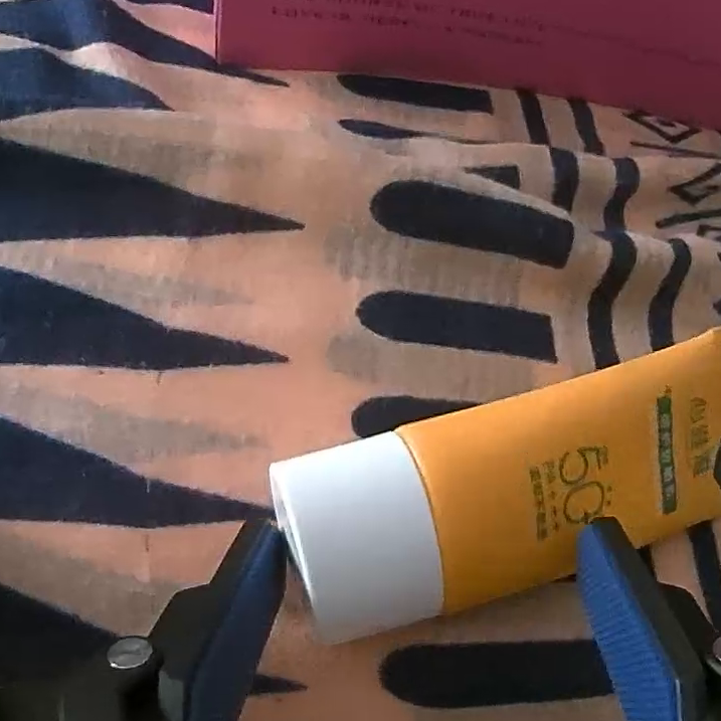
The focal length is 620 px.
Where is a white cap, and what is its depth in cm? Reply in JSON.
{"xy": [350, 506], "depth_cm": 11.0}
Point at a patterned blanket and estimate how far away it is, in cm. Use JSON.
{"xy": [105, 269], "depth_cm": 14.1}
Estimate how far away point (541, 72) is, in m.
0.21
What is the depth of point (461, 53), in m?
0.20
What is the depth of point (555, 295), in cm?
17.5
